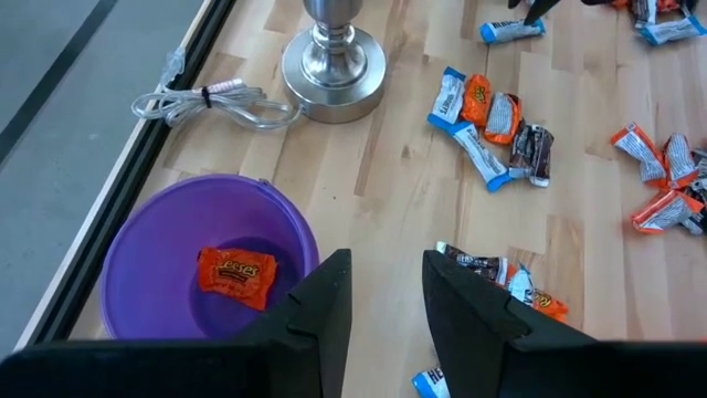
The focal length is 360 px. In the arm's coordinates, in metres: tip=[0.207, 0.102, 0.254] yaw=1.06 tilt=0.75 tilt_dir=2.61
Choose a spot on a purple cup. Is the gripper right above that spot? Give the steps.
Purple cup: pixel (155, 265)
Spot straight below the gripper: (365, 327)
Error right in the image ≈ -0.178 m
Error up in the image ≈ 0.044 m
Image right, in the arm's axes = (cos(yaw), sin(yaw)) = (cos(1.06), sin(1.06)) = (0.489, 0.872)
Image up, in the arm's axes = (-sin(yaw), cos(yaw)) = (-0.872, 0.489)
Move = error right * image right + error up * image up = -0.178 * (0.489, 0.872) + 0.044 * (-0.872, 0.489) = (-0.125, -0.134) m
Target = tip + move = (0.207, 0.102) + (-0.125, -0.134) = (0.082, -0.032) m
Distance to move = sqrt((-0.125)^2 + (-0.134)^2) = 0.183 m
Lined up (within 0.02 m)? 0.183 >= 0.02, so no
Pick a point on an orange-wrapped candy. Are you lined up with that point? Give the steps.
Orange-wrapped candy: pixel (235, 274)
Spot straight below the gripper: (365, 327)
Error right in the image ≈ -0.126 m
Error up in the image ≈ 0.046 m
Image right, in the arm's axes = (cos(yaw), sin(yaw)) = (cos(1.06), sin(1.06)) = (0.489, 0.872)
Image up, in the arm's axes = (-sin(yaw), cos(yaw)) = (-0.872, 0.489)
Move = error right * image right + error up * image up = -0.126 * (0.489, 0.872) + 0.046 * (-0.872, 0.489) = (-0.102, -0.087) m
Target = tip + move = (0.207, 0.102) + (-0.102, -0.087) = (0.105, 0.015) m
Distance to move = sqrt((-0.102)^2 + (-0.087)^2) = 0.134 m
Lined up (within 0.02 m)? 0.134 >= 0.02, so no
